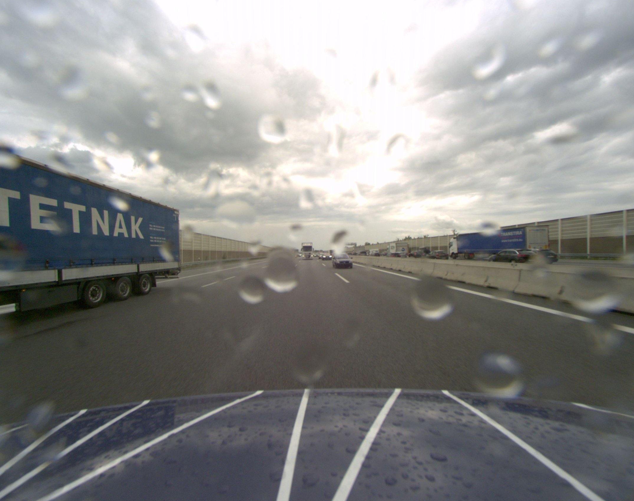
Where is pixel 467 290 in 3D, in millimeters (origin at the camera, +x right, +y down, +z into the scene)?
(5870, 1582, 10711)

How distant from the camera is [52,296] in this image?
6.72 meters

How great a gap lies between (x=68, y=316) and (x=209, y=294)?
4422mm

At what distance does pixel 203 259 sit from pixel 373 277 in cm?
4000

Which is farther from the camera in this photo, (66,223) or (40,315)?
(40,315)

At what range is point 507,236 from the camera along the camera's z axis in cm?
3370

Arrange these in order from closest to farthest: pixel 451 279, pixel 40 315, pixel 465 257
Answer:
pixel 40 315
pixel 451 279
pixel 465 257

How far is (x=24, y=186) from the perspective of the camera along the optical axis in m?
6.18

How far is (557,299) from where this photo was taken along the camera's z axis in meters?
7.50

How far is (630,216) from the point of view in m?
32.6

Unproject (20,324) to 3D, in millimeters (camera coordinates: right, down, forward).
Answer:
(-7912, 1964, 6805)

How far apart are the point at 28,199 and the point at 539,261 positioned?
2866cm

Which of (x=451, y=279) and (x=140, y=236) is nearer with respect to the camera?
(x=140, y=236)

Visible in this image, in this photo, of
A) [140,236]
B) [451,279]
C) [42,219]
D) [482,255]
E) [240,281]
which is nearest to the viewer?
[42,219]

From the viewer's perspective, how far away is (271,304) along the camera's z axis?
8.55 meters

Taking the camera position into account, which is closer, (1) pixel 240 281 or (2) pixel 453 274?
(2) pixel 453 274

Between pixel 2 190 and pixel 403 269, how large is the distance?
1931 centimetres

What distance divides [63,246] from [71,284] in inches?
43.4

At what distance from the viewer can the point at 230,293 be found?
11.2m

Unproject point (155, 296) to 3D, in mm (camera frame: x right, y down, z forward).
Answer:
(-6863, 1963, 11074)

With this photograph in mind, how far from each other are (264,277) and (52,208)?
12307mm

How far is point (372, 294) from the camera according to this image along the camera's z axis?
10.2m

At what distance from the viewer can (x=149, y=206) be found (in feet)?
36.4
